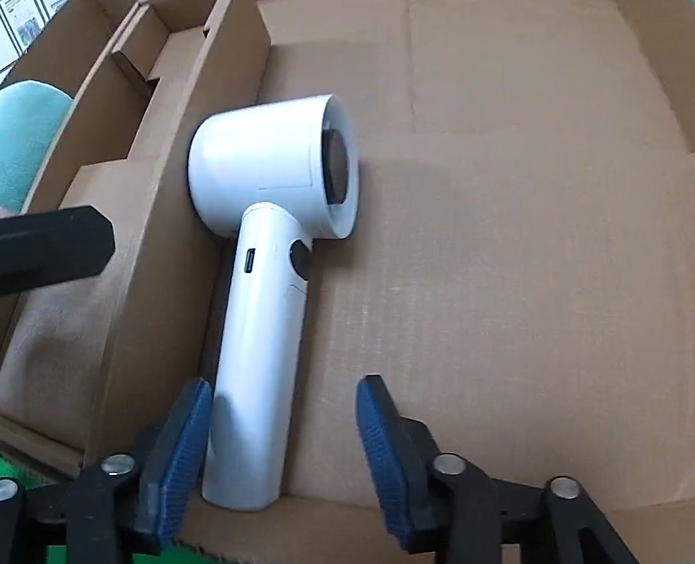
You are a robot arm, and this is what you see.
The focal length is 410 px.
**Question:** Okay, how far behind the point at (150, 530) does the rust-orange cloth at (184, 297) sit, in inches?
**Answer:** This image doesn't seem to have a rust-orange cloth in it.

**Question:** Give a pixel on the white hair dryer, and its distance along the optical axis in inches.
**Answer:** (275, 245), 5.5 inches

